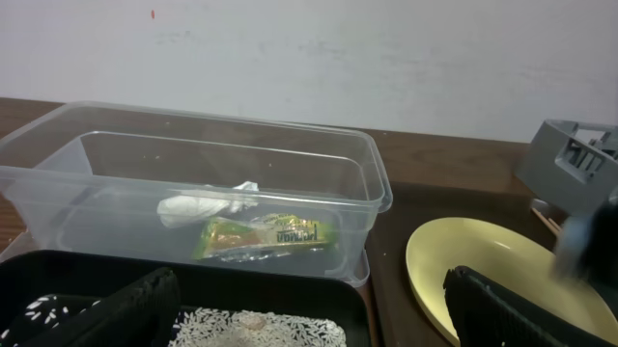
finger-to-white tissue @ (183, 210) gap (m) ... 0.185
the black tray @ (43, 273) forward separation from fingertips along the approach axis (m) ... 0.109
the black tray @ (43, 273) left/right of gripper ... left
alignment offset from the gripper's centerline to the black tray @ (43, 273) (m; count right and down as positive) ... (-0.205, 0.102)
